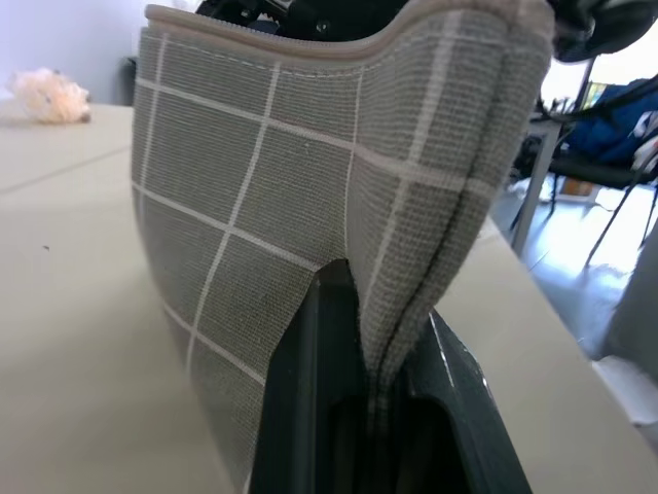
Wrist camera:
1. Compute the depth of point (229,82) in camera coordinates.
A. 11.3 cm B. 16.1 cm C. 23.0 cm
A
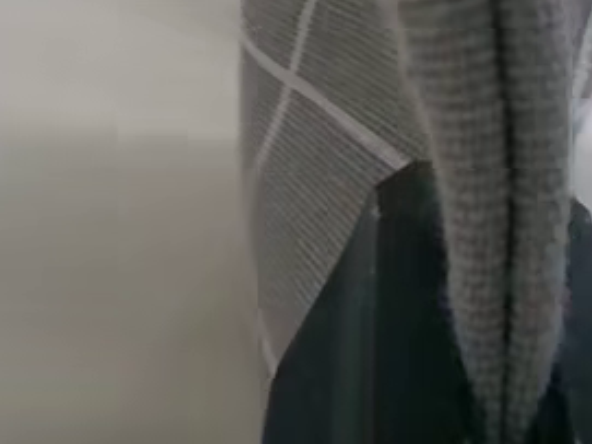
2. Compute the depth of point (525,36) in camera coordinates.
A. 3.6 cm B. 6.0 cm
B
